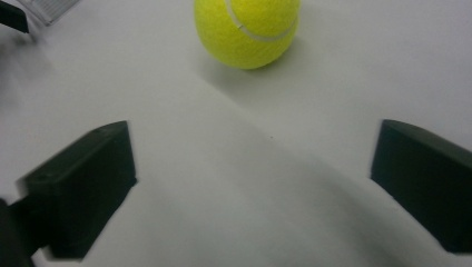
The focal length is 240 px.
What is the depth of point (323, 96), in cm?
15.1
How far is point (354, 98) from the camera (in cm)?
14.5
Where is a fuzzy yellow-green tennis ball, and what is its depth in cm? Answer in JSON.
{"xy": [246, 28], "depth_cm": 13.0}
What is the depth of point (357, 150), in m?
0.131
